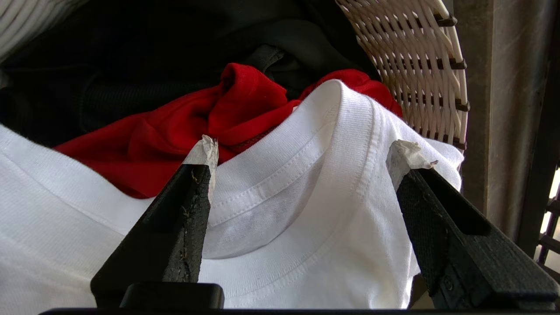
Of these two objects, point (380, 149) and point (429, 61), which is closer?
point (380, 149)

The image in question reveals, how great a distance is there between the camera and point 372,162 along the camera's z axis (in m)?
0.138

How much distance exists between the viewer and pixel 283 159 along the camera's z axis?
13.9 cm

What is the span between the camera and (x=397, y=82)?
26.9 centimetres

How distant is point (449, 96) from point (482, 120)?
239 millimetres

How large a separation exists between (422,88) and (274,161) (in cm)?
18.2

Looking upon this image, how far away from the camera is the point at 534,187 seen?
519 mm

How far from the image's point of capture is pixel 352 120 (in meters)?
0.139

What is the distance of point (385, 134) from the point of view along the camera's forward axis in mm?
138

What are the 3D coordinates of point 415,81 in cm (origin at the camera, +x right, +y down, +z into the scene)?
(12.1, -6.9, 25.1)

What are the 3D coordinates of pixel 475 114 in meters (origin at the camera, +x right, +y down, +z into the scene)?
(0.287, -0.066, 0.410)

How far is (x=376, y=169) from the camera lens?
0.455 feet

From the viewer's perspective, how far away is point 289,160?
13.9cm

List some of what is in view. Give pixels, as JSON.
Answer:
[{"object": "black garment", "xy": [131, 52]}, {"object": "red garment", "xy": [175, 127]}]

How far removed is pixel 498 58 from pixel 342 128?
32.9cm

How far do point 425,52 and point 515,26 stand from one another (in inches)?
7.88

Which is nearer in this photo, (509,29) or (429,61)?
(429,61)

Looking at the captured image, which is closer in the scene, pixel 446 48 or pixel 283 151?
pixel 283 151
